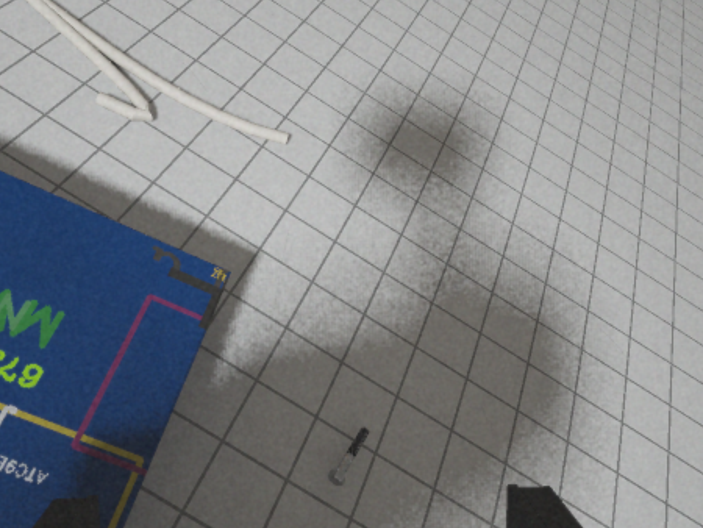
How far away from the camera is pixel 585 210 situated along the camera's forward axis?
12.27 inches

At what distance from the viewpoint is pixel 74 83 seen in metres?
0.22

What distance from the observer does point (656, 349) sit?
10.98 inches

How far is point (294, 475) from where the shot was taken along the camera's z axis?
0.597ft

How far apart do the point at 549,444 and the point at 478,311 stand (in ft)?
0.18

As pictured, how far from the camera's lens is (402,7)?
342 millimetres

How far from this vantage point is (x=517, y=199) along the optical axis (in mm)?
294

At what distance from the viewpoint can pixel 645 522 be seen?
0.745 feet

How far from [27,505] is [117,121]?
0.14 metres

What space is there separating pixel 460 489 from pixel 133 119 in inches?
6.70

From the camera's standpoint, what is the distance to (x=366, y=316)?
223 mm

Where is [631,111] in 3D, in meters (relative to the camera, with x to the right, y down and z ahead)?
(0.170, -0.093, 0.386)

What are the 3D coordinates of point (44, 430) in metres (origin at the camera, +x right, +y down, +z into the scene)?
(-0.069, 0.037, 0.137)
